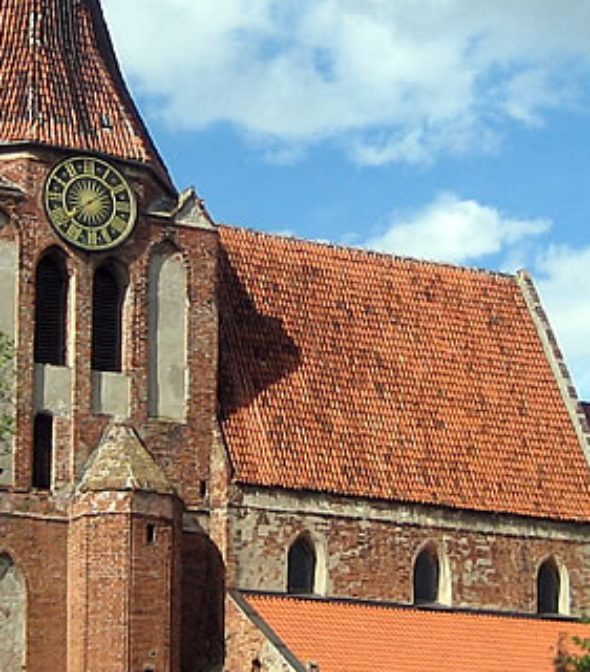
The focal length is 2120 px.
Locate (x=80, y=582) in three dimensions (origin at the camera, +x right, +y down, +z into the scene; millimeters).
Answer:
(-4127, 4755, 40826)

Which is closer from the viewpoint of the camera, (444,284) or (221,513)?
(221,513)

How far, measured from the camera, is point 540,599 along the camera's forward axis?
1851 inches

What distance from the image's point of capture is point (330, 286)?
160ft

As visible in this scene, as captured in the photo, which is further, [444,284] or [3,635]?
[444,284]

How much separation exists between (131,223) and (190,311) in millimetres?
2219

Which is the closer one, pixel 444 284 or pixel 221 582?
pixel 221 582

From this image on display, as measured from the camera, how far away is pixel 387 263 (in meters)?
50.3

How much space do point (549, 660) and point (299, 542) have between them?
18.7ft

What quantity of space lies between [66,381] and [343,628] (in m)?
7.47

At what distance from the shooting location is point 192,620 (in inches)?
1666

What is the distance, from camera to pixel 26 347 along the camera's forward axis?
42305mm

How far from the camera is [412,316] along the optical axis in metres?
49.6

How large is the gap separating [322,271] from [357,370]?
9.20ft

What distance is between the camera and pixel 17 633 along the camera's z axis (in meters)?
40.8

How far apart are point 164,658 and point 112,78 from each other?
13.0 metres

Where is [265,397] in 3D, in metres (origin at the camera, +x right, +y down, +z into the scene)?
(-0.63, 1.32, 45.21)

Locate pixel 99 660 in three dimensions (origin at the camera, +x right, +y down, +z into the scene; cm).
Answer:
(-371, 616, 4019)

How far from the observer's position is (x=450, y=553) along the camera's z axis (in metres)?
45.6

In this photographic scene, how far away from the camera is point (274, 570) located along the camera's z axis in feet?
141

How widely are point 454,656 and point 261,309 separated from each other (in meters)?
9.06
